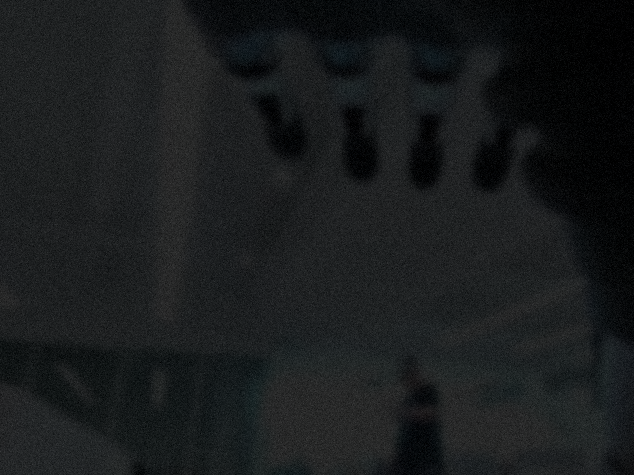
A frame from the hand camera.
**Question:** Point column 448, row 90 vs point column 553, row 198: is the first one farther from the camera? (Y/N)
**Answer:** Y

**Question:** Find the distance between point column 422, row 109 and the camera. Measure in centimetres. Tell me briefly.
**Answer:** In camera coordinates, point column 422, row 109 has a depth of 16.5cm.

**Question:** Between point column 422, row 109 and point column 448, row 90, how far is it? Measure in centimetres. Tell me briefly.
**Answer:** The actual distance between point column 448, row 90 and point column 422, row 109 is close to 1.5cm.

